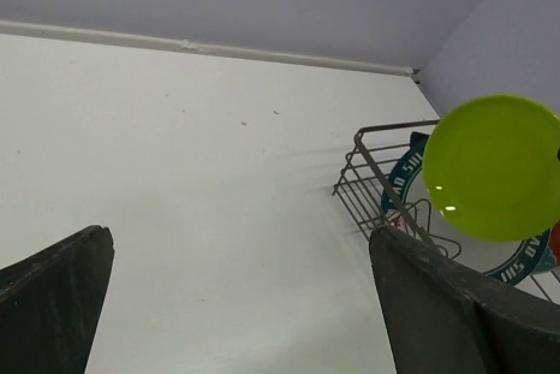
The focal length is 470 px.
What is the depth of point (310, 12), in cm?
78.6
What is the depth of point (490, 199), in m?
0.494
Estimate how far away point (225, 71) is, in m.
0.718
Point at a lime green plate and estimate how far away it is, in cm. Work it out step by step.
Pixel: (498, 182)
Endpoints: (496, 95), (503, 239)
Span in the image = sqrt((503 - 496)^2 + (239 - 95)^2) = 144 px
True span: about 14.7 cm
Depth = focal length * true span / span in the image = 470 * 14.7 / 144 = 48.0 cm
